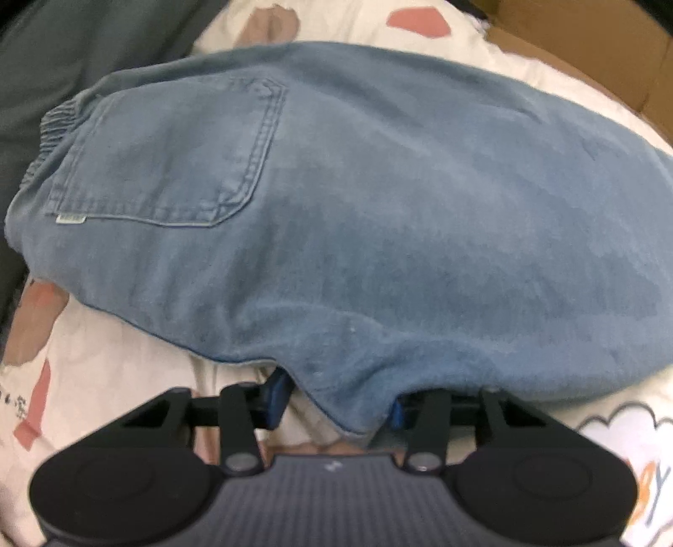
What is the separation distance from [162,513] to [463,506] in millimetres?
54

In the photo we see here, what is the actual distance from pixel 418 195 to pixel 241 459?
16.8 cm

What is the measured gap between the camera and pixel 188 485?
0.05 meters

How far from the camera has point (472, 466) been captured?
0.06 m

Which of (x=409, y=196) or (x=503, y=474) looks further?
(x=409, y=196)

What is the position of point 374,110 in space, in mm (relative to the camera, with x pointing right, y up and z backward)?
(34, 144, -209)

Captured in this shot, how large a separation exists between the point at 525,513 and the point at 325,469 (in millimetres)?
42

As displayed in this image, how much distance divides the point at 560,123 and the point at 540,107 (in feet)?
0.09

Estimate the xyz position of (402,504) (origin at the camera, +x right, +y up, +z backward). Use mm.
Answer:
(13, -38, -47)

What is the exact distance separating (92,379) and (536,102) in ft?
1.52

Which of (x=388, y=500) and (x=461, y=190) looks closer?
(x=388, y=500)

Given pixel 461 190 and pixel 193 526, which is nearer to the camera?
pixel 193 526

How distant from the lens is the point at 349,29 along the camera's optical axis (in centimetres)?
27.6

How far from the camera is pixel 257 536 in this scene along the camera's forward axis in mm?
39

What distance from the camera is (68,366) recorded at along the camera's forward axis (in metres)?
0.17

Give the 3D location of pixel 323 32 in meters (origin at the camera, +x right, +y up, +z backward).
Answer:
(-0.009, 0.316, -0.276)

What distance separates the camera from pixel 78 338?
0.596 ft

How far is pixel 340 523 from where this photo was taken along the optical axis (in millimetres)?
43

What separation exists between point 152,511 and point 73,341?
0.22 meters

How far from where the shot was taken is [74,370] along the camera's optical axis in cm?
17.2

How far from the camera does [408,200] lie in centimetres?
17.4
